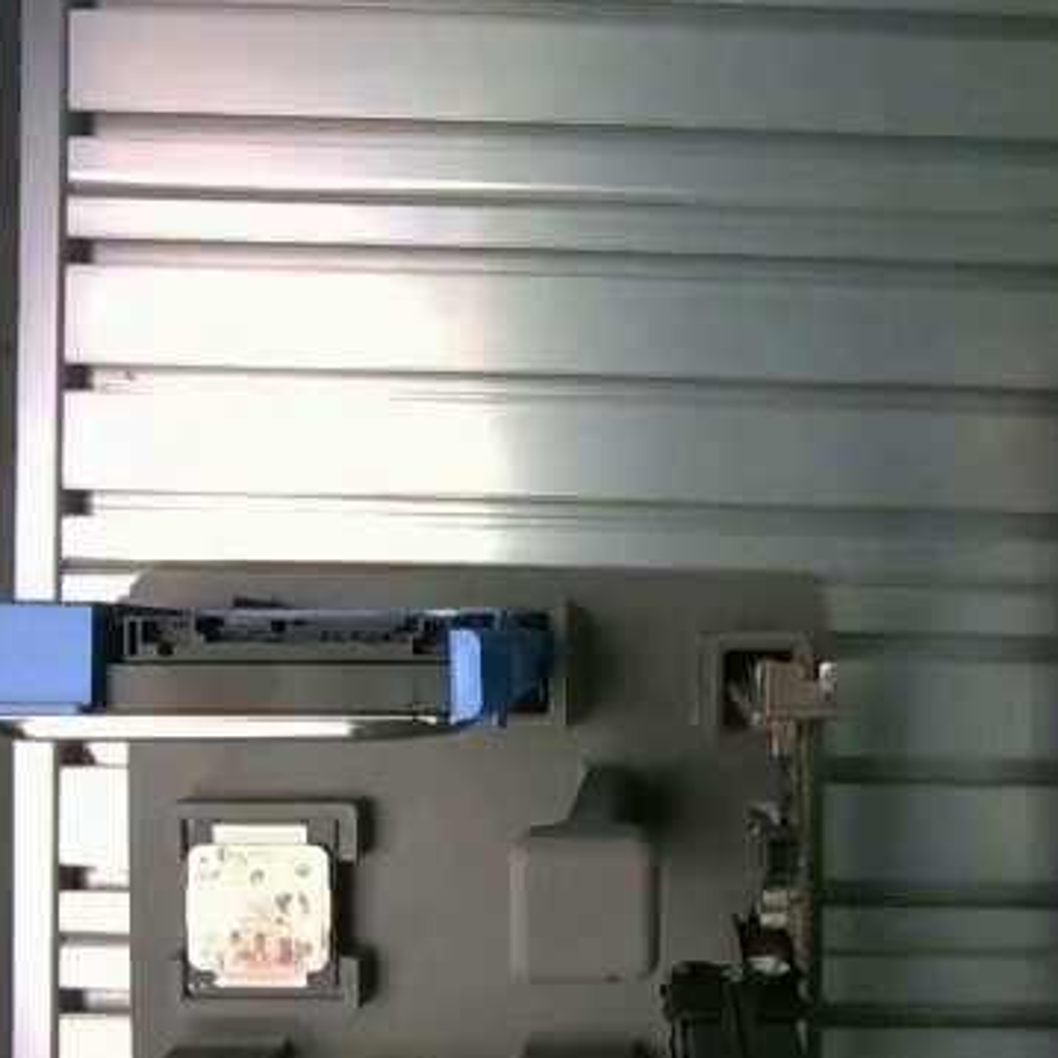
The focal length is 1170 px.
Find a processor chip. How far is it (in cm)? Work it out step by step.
Pixel: (254, 891)
Edge pixels: (259, 841), (259, 988)
Apparent size = 988 - 841 = 147 px
Real size ≈ 4.5 cm
Distance from the camera = focal length * real size / apparent size = 1170 * 4.5 / 147 = 35.8 cm
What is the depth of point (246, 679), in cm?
21.5
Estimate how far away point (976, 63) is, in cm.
36.5
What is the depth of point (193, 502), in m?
0.373
